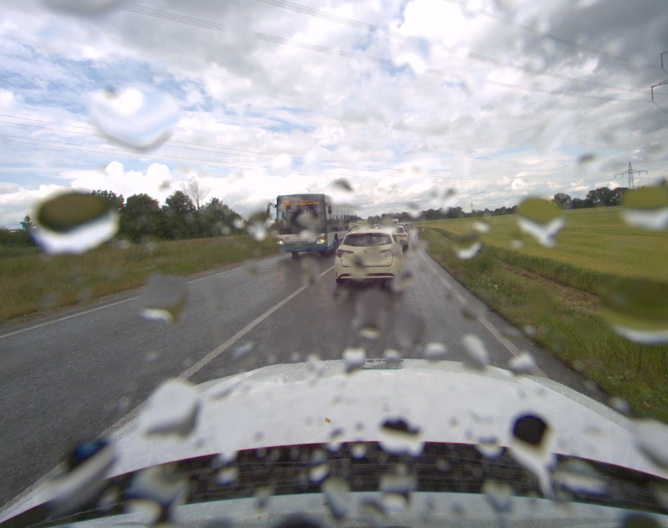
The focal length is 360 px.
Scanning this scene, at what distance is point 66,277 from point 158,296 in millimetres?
5561

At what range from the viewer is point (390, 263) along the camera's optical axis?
8315mm

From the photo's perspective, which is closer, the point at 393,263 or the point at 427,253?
the point at 393,263

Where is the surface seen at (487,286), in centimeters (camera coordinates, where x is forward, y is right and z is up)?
(802, 353, -51)

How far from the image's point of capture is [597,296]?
9.75 meters

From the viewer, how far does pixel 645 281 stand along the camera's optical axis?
8.30 m

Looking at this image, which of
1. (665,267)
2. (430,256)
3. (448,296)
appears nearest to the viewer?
(448,296)

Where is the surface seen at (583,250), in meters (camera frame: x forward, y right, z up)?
(17.09, 12.72, 0.66)

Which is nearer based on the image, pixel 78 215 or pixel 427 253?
pixel 427 253

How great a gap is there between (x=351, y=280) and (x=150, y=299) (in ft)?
14.8

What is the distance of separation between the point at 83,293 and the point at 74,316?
2.59 metres

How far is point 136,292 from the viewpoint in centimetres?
982

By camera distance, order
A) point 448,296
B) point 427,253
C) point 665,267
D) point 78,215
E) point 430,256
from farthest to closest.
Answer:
point 78,215 → point 427,253 → point 430,256 → point 665,267 → point 448,296

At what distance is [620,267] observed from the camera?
11286 millimetres

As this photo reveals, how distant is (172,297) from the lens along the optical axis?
8619 mm

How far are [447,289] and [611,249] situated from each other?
1471cm

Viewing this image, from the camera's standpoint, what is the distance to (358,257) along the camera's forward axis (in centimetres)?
841

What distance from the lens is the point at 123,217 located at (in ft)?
259

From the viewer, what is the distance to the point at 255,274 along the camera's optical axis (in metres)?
12.1

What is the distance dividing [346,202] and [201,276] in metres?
13.1

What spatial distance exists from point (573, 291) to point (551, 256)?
222 inches

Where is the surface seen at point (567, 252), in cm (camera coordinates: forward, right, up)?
(1652, 1142, 52)

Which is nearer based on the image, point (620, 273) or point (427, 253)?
point (620, 273)
